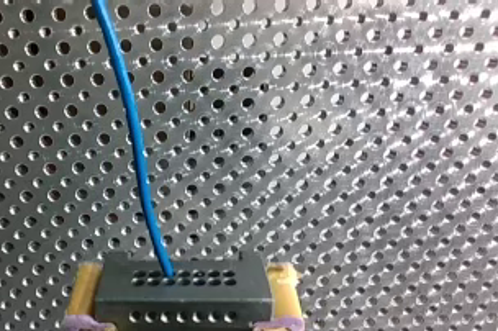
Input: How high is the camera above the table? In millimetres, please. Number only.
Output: 336
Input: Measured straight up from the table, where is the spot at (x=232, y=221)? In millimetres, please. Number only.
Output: 0
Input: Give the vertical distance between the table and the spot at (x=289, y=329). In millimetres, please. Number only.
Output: 240
